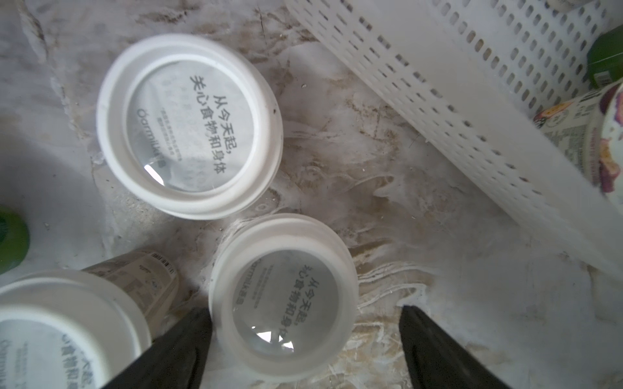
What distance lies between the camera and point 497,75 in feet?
0.576

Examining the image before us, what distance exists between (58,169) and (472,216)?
1.053 feet

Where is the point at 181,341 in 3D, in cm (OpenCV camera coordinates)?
(-4.3, 4.7, 7.5)

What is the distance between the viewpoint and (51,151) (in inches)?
5.78

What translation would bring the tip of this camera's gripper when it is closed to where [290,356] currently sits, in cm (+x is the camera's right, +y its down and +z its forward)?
(-0.8, 1.8, 0.4)

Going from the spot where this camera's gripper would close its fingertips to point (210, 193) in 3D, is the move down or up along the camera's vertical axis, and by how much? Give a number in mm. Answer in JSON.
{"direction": "up", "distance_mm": 51}

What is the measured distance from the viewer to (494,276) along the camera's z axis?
0.202 metres

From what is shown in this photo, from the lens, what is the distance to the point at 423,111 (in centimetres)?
12.8

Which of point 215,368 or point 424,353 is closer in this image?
point 424,353

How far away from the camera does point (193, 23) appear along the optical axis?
5.95 inches

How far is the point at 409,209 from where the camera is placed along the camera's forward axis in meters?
0.185

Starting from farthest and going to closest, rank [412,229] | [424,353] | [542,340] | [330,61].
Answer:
[542,340]
[412,229]
[330,61]
[424,353]

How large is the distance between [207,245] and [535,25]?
30.7 cm

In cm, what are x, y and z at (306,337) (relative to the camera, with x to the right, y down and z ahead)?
(0.0, 6.2, 10.0)

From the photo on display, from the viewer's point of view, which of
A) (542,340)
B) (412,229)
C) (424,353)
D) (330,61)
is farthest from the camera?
(542,340)

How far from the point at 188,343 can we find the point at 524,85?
0.278 metres

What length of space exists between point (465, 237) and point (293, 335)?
177 mm

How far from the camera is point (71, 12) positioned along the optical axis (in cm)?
14.1

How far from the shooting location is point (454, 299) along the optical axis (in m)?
0.198

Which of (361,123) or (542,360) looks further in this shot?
(542,360)

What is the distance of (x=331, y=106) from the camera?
6.62 inches

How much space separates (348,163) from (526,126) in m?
0.109

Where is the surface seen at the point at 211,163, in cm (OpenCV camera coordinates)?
(-4.2, -1.3, 9.8)

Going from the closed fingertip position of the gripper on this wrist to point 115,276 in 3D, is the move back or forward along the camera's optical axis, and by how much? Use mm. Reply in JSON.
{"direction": "forward", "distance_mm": 19}

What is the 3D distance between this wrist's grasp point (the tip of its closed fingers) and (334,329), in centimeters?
1.5

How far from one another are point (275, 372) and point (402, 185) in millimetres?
150

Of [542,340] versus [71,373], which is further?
[542,340]
